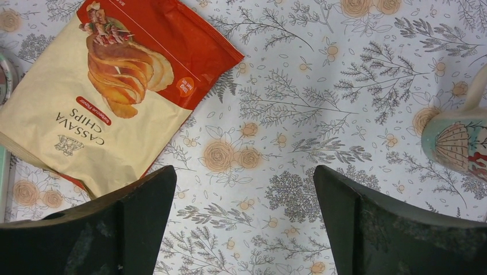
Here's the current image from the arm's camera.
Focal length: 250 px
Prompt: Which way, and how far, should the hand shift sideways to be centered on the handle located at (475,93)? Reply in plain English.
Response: The left/right displacement of the handle located at (475,93) relative to the tool tip is 23.8 centimeters to the right.

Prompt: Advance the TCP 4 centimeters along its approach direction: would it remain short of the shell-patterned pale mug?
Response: yes

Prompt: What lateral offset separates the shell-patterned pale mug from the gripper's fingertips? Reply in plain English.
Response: With respect to the gripper tips, the lateral displacement of the shell-patterned pale mug is 22.6 centimeters to the right.

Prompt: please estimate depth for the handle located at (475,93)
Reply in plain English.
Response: The camera's distance to the handle located at (475,93) comes out to 25.4 centimeters.

